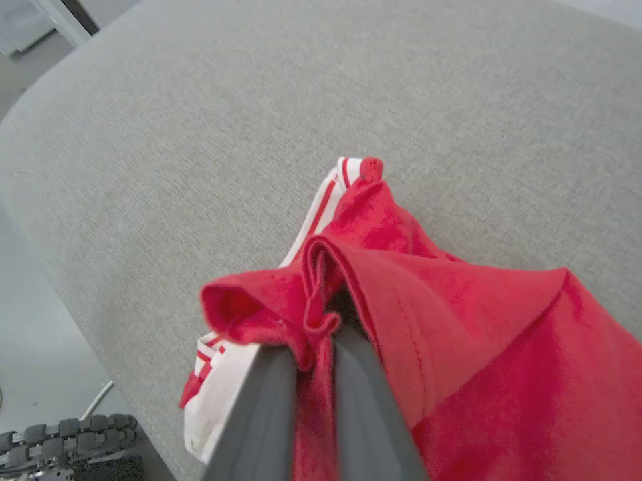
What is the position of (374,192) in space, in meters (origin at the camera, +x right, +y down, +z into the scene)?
(0.026, -0.024, 0.166)

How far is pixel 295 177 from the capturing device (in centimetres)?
23.3

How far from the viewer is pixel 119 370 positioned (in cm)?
22.3

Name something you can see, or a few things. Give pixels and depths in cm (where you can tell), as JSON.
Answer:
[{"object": "grey cushion", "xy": [225, 120], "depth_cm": 28.5}, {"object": "garment", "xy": [493, 361]}]

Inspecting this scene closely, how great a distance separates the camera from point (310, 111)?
0.262 metres

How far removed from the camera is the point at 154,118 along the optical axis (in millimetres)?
319

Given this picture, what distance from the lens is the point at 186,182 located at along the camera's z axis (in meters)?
0.263

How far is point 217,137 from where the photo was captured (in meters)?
0.277

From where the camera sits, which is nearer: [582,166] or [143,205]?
[582,166]

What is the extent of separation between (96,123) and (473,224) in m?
0.366

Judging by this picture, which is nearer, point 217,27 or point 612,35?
point 612,35

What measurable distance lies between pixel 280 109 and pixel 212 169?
0.073m

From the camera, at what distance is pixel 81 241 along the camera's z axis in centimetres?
27.4

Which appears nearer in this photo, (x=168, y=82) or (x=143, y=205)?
(x=143, y=205)

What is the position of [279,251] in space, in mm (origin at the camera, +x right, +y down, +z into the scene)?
(-26, 7, 210)

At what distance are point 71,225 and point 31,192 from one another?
8.1cm

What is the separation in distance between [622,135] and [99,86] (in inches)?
18.50

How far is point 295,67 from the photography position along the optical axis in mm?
300
